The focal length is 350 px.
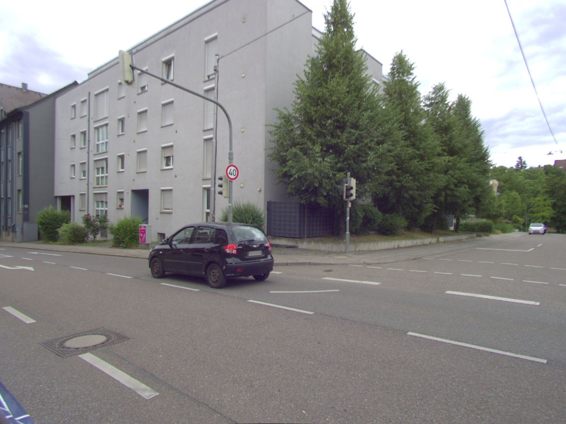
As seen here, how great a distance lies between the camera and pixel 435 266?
39.9ft

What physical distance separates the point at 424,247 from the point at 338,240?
637 centimetres

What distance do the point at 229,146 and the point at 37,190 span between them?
27.2 metres

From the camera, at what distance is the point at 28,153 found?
34.0m

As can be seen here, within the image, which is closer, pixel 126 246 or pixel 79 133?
pixel 126 246

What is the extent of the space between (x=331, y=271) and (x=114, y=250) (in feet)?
47.8

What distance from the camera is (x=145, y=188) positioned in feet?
79.2

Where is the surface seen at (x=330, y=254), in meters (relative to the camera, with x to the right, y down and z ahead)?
(1.91, 1.68, 14.29)

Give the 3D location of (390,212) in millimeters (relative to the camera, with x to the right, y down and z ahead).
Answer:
(7130, 18, 23584)

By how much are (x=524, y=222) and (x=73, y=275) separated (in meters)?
85.9

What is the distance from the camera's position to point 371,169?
15.8 m

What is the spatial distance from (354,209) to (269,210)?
13.2ft

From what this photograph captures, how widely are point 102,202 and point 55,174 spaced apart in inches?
424

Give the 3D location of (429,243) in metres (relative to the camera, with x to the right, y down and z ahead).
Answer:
(8.99, 1.87, 21.96)

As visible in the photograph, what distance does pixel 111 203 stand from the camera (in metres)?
27.4

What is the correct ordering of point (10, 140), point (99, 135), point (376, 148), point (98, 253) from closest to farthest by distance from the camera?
point (376, 148), point (98, 253), point (99, 135), point (10, 140)

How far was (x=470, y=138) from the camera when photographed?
29.1 m

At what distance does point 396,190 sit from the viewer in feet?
65.8

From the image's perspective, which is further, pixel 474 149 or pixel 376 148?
pixel 474 149

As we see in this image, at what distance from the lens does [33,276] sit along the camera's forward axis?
989 centimetres

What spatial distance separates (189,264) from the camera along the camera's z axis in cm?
844

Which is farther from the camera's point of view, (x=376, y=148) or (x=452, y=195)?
(x=452, y=195)

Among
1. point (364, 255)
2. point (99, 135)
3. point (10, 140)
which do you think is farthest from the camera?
point (10, 140)
